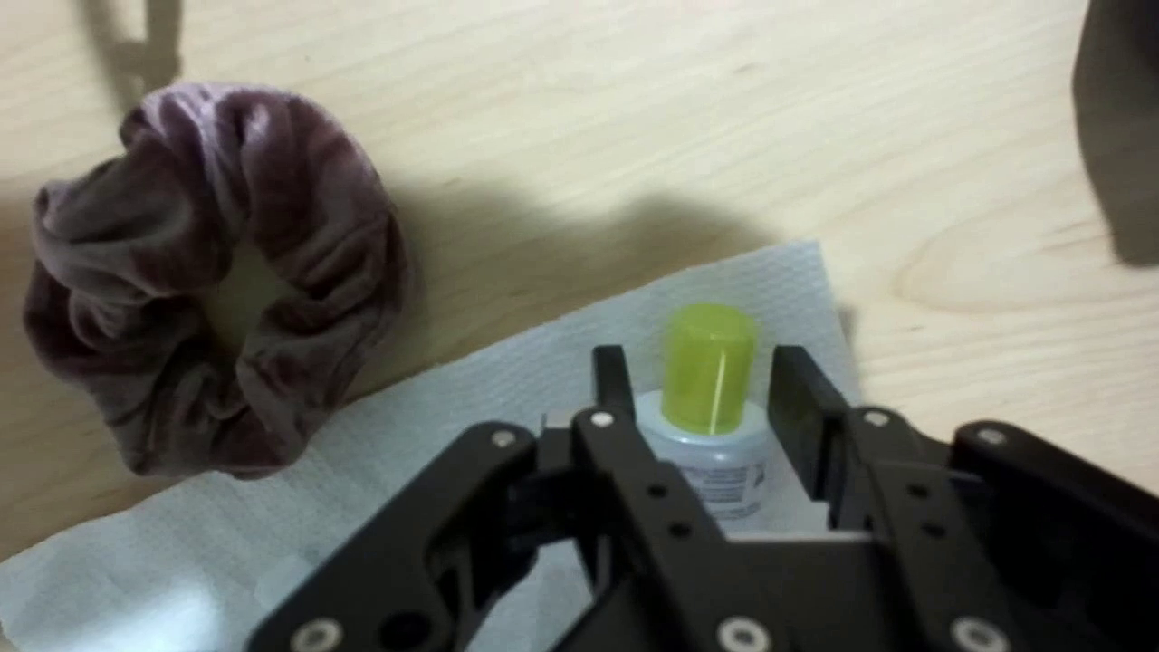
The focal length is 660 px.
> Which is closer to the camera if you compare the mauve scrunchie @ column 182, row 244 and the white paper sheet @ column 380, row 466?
mauve scrunchie
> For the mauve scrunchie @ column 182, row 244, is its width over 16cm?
no
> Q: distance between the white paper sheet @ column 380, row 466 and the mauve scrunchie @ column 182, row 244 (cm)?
8.6
